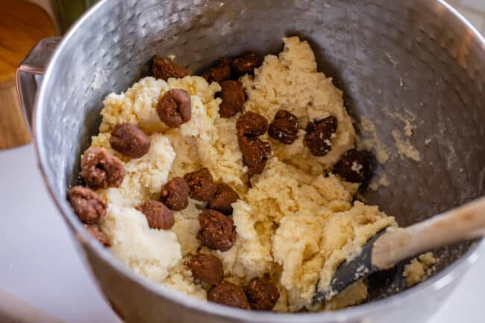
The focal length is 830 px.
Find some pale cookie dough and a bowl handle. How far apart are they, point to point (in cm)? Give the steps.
Pale cookie dough: pixel (264, 212), depth ≈ 47.8 cm
Bowl handle: pixel (33, 74), depth ≈ 42.8 cm
Difference across the image ≈ 14.1 cm
Depth difference = 47.8 − 42.8 = 5.0 cm
Straight-line distance = √(difference across the image² + depth difference²) = √(14.1² + 5.0²) = 15.0 cm
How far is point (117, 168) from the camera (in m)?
0.426
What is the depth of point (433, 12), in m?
0.439
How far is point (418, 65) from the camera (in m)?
0.461
